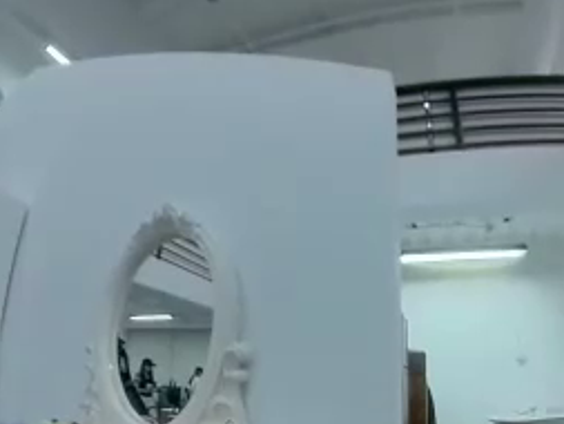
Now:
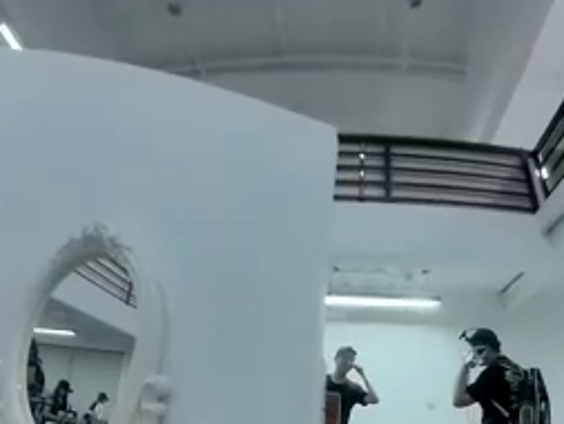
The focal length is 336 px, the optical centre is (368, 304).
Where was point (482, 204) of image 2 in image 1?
[562, 140]
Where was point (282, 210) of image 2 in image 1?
[345, 166]
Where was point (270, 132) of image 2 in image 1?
[323, 89]
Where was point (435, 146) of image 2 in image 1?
[504, 83]
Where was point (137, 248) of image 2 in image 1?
[205, 224]
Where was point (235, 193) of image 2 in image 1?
[295, 155]
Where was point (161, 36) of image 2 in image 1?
[204, 24]
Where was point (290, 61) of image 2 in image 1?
[337, 23]
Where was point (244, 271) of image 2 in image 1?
[313, 232]
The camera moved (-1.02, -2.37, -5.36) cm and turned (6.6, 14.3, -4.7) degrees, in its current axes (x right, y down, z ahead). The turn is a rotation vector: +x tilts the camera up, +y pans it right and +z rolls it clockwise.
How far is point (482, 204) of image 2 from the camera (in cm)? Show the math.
Same point in image 1: (562, 140)
Lens distortion: too large to triangulate
Depth by eye ≈ 302.7 cm
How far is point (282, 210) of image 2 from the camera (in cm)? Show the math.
Same point in image 1: (345, 166)
Lens distortion: too large to triangulate
Depth by eye ≈ 101.6 cm
